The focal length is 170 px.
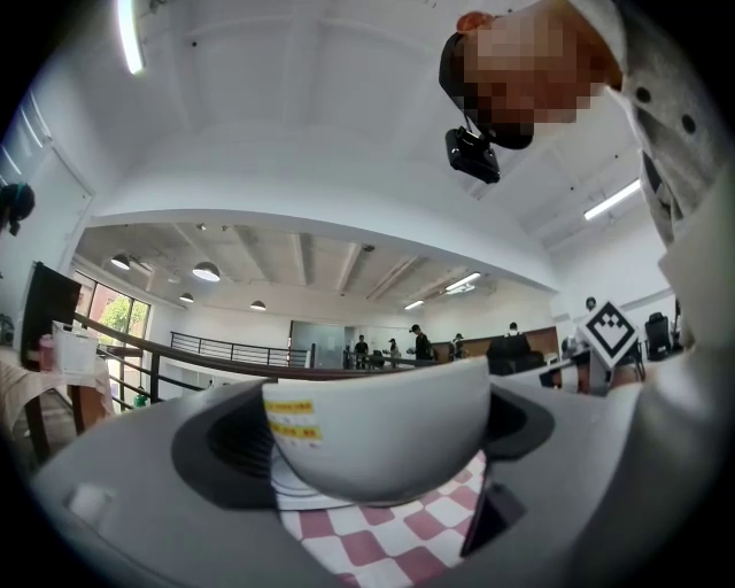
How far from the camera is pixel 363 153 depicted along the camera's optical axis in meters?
1.83

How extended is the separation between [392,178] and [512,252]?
224.4cm

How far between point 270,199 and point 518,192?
3740 millimetres

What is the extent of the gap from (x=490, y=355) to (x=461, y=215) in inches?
71.28

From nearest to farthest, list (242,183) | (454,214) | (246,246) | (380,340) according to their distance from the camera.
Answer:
(242,183) < (454,214) < (246,246) < (380,340)

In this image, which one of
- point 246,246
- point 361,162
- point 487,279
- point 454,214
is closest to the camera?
point 361,162

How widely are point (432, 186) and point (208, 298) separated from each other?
290.16 inches

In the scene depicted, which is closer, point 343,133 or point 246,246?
point 343,133

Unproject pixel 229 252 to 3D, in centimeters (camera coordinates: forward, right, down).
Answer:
(415.3, -407.2, -120.4)

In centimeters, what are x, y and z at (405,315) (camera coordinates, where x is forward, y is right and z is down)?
(666.4, 142.6, 85.5)

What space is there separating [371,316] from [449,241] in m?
5.16

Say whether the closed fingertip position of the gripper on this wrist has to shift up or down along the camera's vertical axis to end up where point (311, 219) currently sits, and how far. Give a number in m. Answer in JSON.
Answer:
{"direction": "up", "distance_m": 0.677}

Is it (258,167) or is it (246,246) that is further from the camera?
(246,246)

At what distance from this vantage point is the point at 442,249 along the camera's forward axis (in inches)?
68.27

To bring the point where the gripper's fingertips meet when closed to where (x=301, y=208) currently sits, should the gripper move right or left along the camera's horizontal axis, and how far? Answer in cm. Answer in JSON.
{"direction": "left", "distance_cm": 59.8}

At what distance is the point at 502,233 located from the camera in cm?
237.8

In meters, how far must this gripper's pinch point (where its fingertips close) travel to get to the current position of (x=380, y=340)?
6.57

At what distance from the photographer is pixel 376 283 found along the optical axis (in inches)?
252.41

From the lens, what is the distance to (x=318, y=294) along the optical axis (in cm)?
634.7

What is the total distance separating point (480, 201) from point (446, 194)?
2.859 ft

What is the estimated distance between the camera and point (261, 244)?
163.94 inches

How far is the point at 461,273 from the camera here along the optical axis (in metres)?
4.88

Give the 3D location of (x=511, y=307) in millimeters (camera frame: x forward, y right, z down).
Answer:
(4256, 4175, 405)

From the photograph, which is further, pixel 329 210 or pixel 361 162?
pixel 361 162

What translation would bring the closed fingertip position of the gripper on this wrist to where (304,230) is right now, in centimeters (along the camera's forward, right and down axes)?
(136.6, -59.8, -63.2)

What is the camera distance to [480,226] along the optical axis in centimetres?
217.8

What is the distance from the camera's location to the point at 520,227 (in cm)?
276.2
